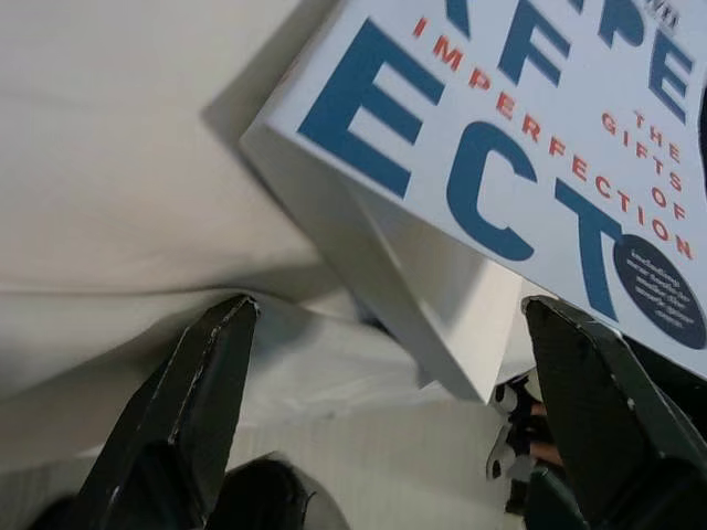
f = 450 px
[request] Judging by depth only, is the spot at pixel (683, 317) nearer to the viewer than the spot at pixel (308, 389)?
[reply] Yes.
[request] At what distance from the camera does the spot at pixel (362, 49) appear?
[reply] 0.087 m.
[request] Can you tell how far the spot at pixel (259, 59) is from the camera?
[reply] 0.095 m.
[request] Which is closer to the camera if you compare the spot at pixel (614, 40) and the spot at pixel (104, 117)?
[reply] The spot at pixel (104, 117).
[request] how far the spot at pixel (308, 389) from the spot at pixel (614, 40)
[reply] 0.152 m.
